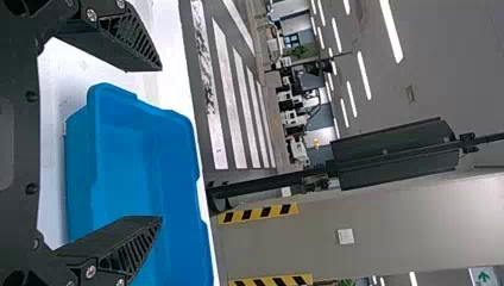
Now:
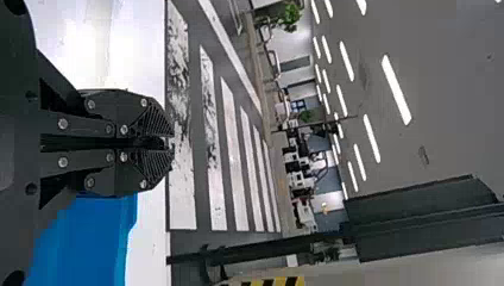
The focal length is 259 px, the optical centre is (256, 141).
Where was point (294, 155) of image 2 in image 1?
[287, 94]
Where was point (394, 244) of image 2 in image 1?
[369, 176]
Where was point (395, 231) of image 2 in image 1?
[371, 166]
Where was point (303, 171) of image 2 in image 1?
[296, 109]
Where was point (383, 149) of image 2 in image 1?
[374, 87]
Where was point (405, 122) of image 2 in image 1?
[397, 60]
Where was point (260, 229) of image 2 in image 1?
[257, 166]
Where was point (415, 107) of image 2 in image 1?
[408, 45]
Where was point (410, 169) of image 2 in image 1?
[398, 106]
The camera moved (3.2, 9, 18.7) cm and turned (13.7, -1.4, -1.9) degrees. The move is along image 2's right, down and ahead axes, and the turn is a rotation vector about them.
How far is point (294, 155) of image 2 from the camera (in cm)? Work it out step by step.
Same point in image 1: (287, 94)
Lens distortion: small
With the camera's turn undone = (287, 94) rotated by (-13.7, 1.4, 1.9) degrees = (293, 158)
Shift in y = 158 − 155 = 3 px, too small to triangulate
Depth by eye ≈ 961.6 cm
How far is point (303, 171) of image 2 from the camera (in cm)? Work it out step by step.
Same point in image 1: (296, 109)
Lens distortion: small
With the camera's turn undone = (296, 109) rotated by (-13.7, 1.4, 1.9) degrees = (303, 173)
Shift in y = 173 − 171 = 2 px, too small to triangulate
Depth by eye ≈ 992.0 cm
